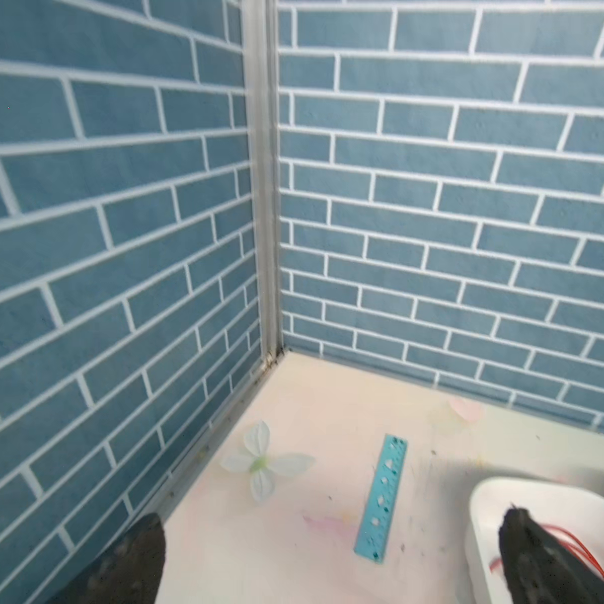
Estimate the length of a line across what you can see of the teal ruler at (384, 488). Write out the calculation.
Real size ≈ 15.2 cm
Edge pixels: (367, 558), (397, 438)
Apparent size = √((397 − 367)² + (558 − 438)²) = 124 px
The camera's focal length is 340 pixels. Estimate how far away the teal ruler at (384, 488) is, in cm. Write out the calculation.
Depth = focal length × real size / apparent size = 340 × 15.2 / 124 = 41.7 cm
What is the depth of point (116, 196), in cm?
30.0
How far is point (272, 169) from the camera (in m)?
0.509
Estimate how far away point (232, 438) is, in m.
0.462
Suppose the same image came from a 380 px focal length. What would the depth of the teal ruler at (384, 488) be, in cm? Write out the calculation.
Depth = focal length × real size / apparent size = 380 × 15.2 / 124 = 46.6 cm
